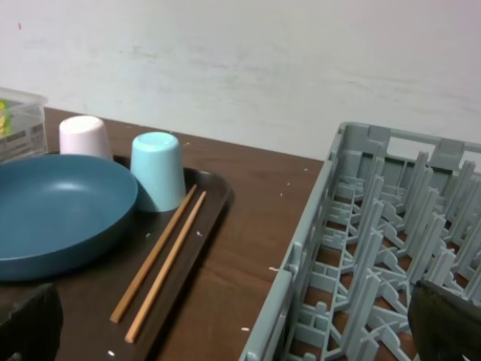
Imagine showing someone this image flipped left-to-right; which object would they see farther left, the light blue cup at (157, 169) or the white cup at (83, 132)?
the light blue cup
If I tell the robot to shift its gripper rightward in the camera frame, will that help it reach the white cup at (83, 132)?
no
Should a rope on the light blue cup at (157, 169) be pulled leftwards to centre it in the frame?
no
